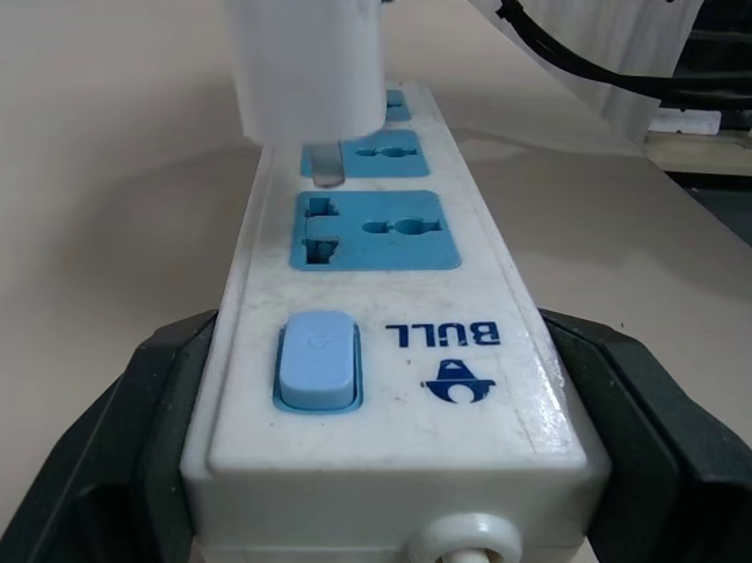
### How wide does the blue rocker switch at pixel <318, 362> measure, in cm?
1.2 centimetres.

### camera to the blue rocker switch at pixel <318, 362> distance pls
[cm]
7.7 centimetres.

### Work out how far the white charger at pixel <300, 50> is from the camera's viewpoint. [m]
0.073 metres.

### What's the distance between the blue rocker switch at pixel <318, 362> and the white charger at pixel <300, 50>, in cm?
4.4 centimetres.

